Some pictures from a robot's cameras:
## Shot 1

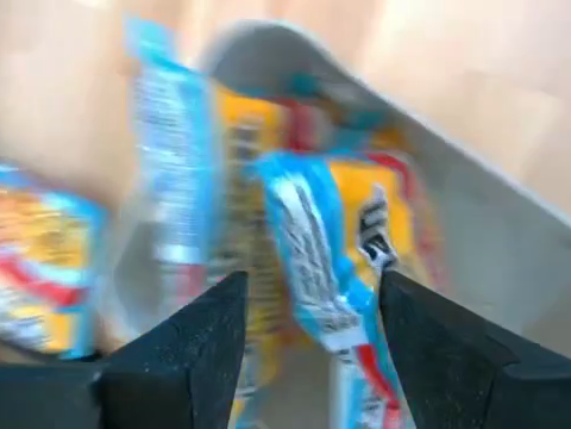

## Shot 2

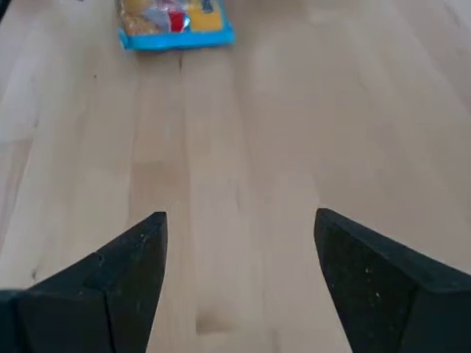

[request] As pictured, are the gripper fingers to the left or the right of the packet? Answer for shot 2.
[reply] Right.
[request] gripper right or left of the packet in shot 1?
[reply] Right.
